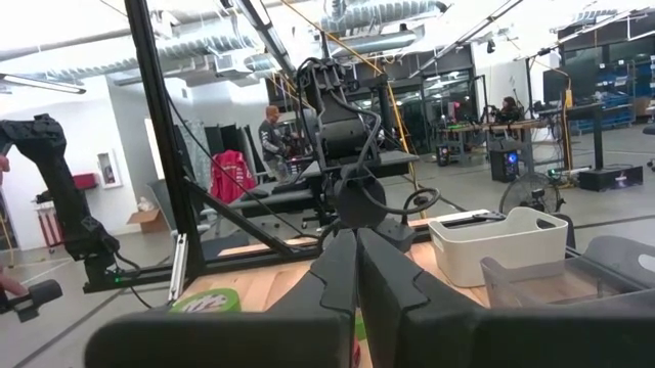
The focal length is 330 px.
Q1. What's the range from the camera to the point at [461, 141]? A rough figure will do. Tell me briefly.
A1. The distance from the camera to the point at [461, 141] is 554 centimeters.

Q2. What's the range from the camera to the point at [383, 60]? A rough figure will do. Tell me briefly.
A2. The distance from the camera to the point at [383, 60] is 550 centimeters.

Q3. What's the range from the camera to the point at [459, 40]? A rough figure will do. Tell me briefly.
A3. The distance from the camera to the point at [459, 40] is 526 centimeters.

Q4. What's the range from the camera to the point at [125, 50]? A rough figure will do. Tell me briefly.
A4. The distance from the camera to the point at [125, 50] is 446 centimeters.

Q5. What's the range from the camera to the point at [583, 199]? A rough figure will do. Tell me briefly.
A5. The distance from the camera to the point at [583, 199] is 349 centimeters.

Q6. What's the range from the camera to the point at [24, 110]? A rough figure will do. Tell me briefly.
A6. The distance from the camera to the point at [24, 110] is 465 centimeters.

